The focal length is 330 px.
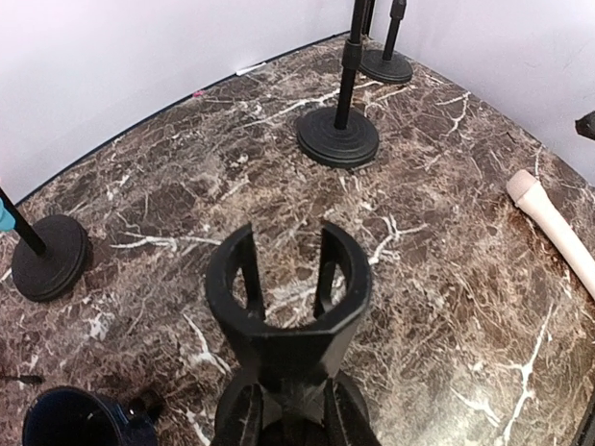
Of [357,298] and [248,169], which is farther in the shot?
[248,169]

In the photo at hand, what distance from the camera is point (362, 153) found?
405 mm

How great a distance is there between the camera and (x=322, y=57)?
573 millimetres

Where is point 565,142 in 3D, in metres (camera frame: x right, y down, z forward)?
(0.547, -0.162, 0.505)

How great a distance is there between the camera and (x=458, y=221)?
1.230 ft

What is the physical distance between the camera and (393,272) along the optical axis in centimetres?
33.3

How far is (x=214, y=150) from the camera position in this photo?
41.7 cm

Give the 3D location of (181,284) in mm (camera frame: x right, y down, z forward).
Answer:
(-116, 61, 313)

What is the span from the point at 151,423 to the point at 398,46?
0.833 metres

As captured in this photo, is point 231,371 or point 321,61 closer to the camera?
point 231,371

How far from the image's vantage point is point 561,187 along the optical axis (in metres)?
0.428

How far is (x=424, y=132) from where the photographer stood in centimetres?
46.4

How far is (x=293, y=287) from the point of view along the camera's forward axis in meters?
0.318

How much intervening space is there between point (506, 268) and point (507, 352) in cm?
10.3

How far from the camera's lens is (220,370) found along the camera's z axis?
269 mm

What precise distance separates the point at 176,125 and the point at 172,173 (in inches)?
3.80

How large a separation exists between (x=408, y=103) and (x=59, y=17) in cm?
52.8

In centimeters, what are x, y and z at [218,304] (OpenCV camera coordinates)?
(-1.8, 1.9, 7.3)

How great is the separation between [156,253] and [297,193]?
173 millimetres

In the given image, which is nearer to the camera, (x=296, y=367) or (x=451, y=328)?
(x=296, y=367)

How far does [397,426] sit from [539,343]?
195mm

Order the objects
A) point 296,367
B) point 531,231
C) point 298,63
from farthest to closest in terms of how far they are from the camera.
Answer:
point 298,63 > point 531,231 > point 296,367

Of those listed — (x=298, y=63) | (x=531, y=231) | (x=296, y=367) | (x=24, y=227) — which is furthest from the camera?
(x=298, y=63)
